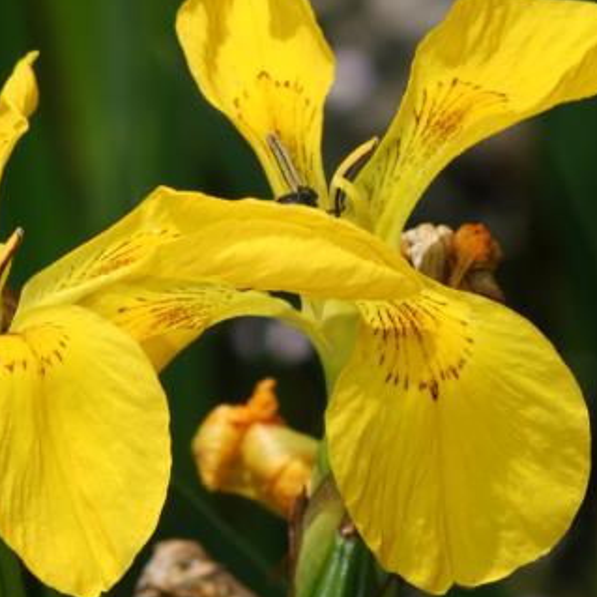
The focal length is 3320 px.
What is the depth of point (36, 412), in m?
0.35
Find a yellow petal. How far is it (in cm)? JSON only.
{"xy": [218, 259], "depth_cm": 34.9}
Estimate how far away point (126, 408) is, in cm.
34.5
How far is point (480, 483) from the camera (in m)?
0.35
